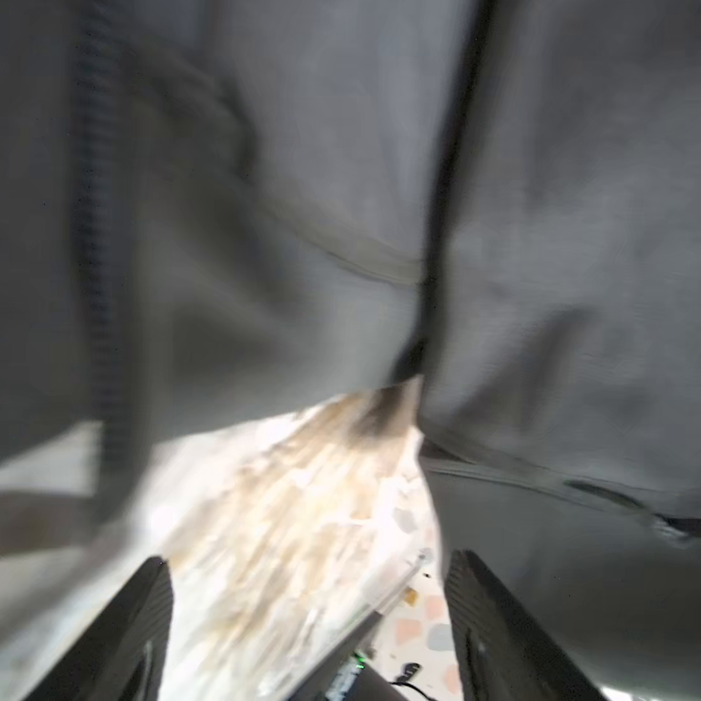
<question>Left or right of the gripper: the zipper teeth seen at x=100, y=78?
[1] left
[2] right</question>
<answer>[1]</answer>
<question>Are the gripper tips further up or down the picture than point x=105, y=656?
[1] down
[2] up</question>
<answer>[2]</answer>
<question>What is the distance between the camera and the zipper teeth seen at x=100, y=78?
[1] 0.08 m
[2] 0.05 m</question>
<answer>[2]</answer>
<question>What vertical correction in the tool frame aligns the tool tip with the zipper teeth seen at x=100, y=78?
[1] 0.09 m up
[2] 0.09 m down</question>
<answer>[1]</answer>
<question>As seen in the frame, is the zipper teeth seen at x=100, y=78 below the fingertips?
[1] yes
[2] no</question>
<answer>[2]</answer>
